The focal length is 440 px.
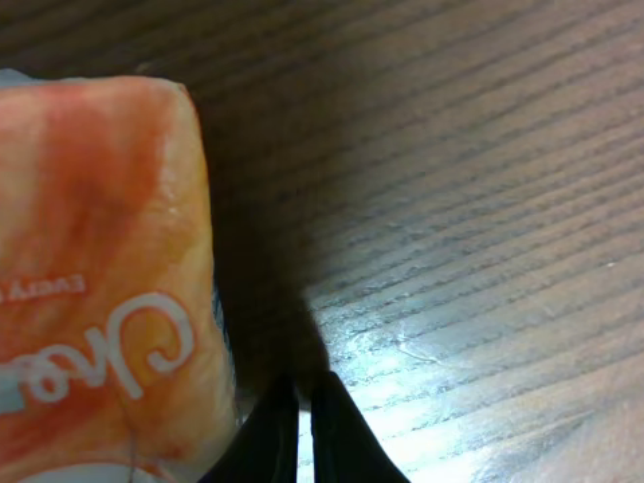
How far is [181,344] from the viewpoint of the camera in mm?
64

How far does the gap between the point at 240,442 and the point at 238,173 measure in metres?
0.044

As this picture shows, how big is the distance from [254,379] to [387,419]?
0.033m

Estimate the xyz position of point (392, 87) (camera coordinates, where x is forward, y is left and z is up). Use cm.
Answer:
(7.8, -1.2, 2.7)

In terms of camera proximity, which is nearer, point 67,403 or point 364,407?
point 67,403

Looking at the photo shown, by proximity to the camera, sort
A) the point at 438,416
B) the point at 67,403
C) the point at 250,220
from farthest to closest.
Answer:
the point at 438,416, the point at 250,220, the point at 67,403

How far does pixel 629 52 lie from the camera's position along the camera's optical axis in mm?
84

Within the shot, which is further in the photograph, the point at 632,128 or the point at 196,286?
the point at 632,128

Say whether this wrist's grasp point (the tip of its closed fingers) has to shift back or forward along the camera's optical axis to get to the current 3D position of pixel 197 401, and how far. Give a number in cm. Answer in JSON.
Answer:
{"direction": "back", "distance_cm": 2.8}

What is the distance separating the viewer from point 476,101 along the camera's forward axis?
8.1cm

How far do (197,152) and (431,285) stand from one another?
5.5cm

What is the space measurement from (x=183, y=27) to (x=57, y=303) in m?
0.046

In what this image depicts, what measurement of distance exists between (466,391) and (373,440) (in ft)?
0.152

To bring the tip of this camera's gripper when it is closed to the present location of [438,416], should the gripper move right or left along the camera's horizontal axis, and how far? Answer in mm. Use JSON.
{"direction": "right", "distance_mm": 33}

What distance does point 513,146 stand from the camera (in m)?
0.086

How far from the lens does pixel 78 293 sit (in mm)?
59

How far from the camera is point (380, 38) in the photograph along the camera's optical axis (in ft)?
0.245

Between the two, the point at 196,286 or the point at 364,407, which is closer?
the point at 196,286

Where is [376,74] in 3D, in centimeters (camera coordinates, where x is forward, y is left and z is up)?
(7.6, -0.9, 2.9)

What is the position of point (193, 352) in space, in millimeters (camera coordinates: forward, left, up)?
(65, 19, -17)

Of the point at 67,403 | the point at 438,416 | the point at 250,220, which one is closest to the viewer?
the point at 67,403

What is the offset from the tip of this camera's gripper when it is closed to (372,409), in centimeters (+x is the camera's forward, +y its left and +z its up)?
(0.5, -1.7, -0.5)

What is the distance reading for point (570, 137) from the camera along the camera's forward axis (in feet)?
0.286

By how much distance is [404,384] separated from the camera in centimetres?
9.9

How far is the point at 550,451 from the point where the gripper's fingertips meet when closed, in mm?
71

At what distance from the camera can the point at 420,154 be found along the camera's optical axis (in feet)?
0.271
